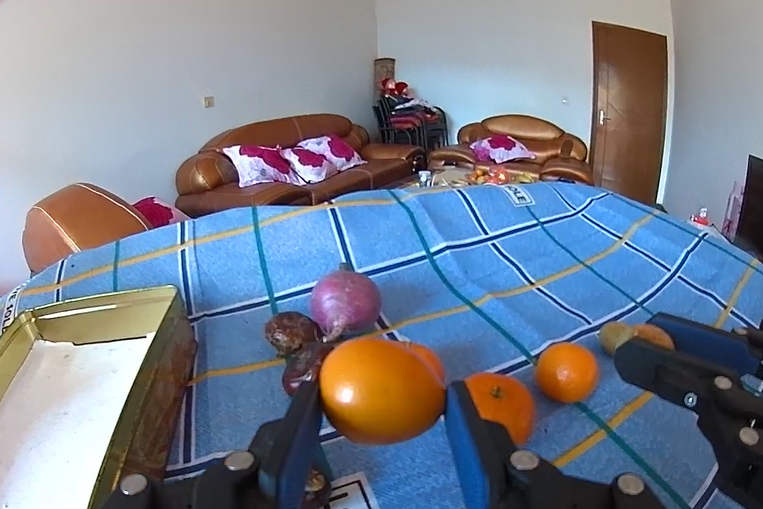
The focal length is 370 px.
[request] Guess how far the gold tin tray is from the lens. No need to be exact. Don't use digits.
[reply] Fourteen centimetres.
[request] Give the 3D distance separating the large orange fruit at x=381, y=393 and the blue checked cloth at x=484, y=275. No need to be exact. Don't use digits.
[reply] Twenty-seven centimetres.
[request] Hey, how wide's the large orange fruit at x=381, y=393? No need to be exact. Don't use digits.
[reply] Four centimetres.
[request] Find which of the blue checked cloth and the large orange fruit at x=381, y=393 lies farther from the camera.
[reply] The blue checked cloth.
